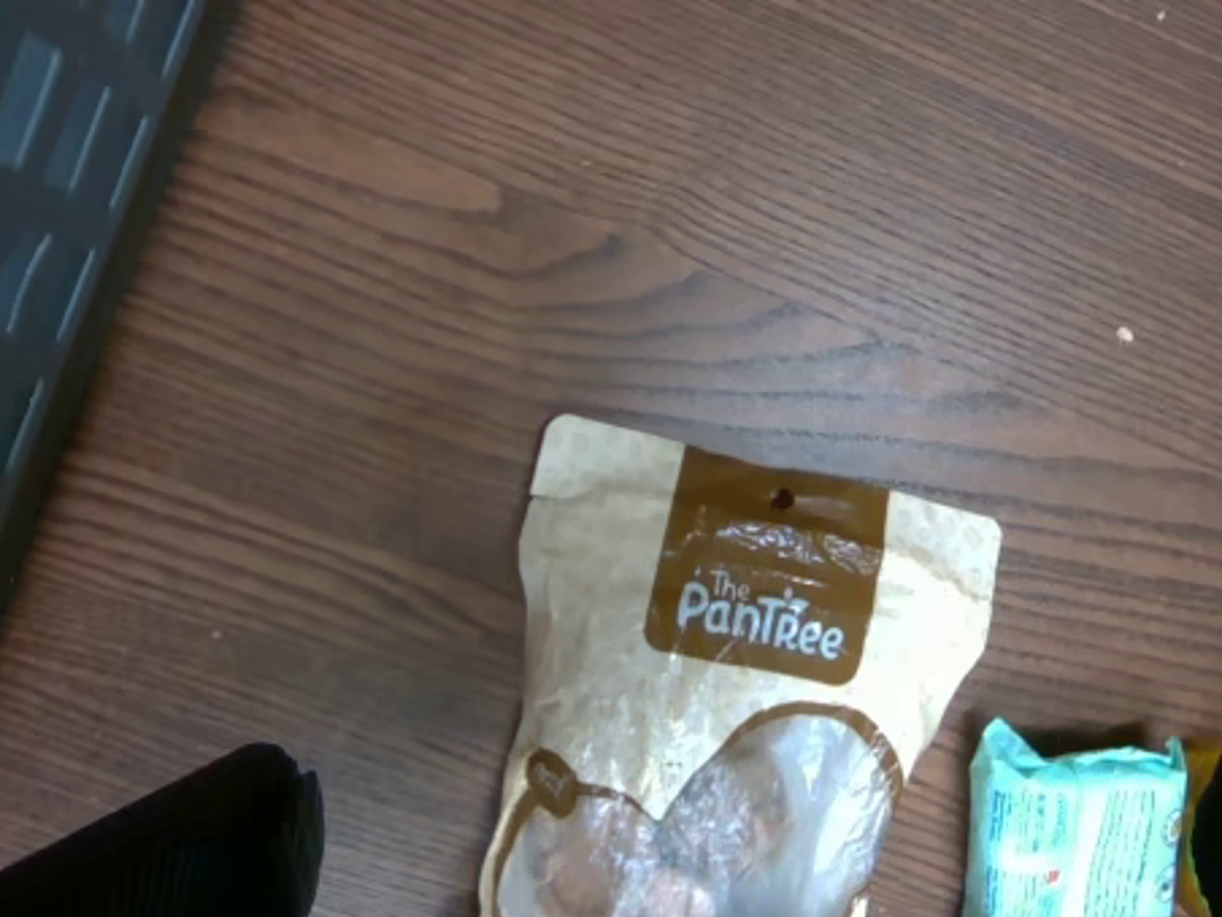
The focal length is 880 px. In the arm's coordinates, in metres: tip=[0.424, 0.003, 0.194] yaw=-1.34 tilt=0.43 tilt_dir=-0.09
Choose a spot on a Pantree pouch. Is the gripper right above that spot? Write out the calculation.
Pantree pouch: at (761, 599)
Going straight down, the gripper lands at: (645, 572)
Offset right in the picture ~ 0.035 m
Offset up in the picture ~ -0.008 m
Picture right, in the arm's axes = (cos(yaw), sin(yaw)) = (cos(-1.34), sin(-1.34)) = (0.229, -0.973)
Picture up, in the arm's axes = (-sin(yaw), cos(yaw)) = (0.973, 0.229)
Move = offset right * picture right + offset up * picture up = 0.035 * (0.229, -0.973) + (-0.008) * (0.973, 0.229) = (0.000, -0.036) m
New position = tip + move = (0.424, 0.003) + (0.000, -0.036) = (0.424, -0.033) m
Distance to move = sqrt(0.000**2 + (-0.036)**2) = 0.036 m
Lined up (within 0.02 m)? 0.036 >= 0.02, so no
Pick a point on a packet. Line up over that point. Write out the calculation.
Packet: at (1080, 815)
Going straight down, the gripper lands at: (645, 572)
Offset right in the picture ~ 0.144 m
Offset up in the picture ~ -0.082 m
Picture right, in the arm's axes = (cos(yaw), sin(yaw)) = (cos(-1.34), sin(-1.34)) = (0.229, -0.973)
Picture up, in the arm's axes = (-sin(yaw), cos(yaw)) = (0.973, 0.229)
Move = offset right * picture right + offset up * picture up = 0.144 * (0.229, -0.973) + (-0.082) * (0.973, 0.229) = (-0.047, -0.159) m
New position = tip + move = (0.424, 0.003) + (-0.047, -0.159) = (0.377, -0.156) m
Distance to move = sqrt((-0.047)**2 + (-0.159)**2) = 0.166 m
Already lined up (within 0.02 m)? 0.166 >= 0.02, so no
